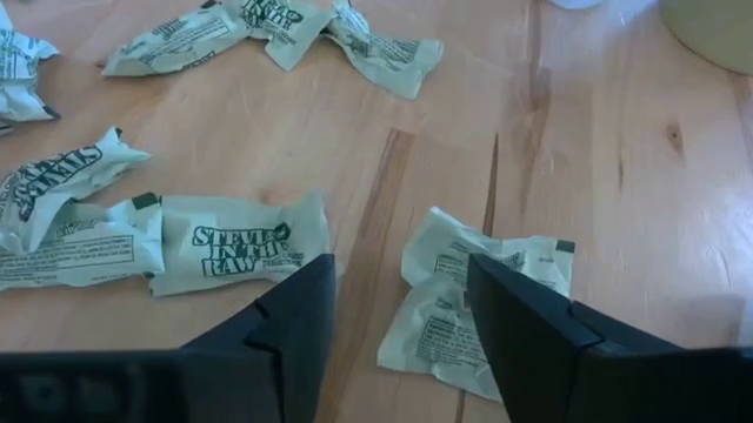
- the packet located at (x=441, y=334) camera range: 11.2 cm
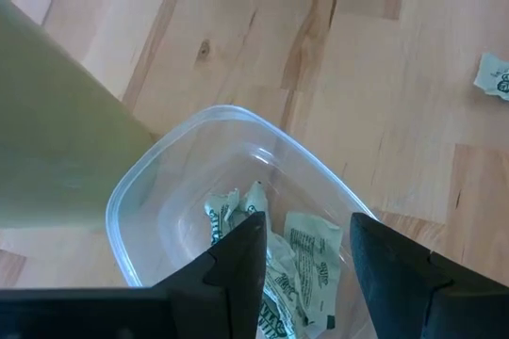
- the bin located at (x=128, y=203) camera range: 15.6 cm
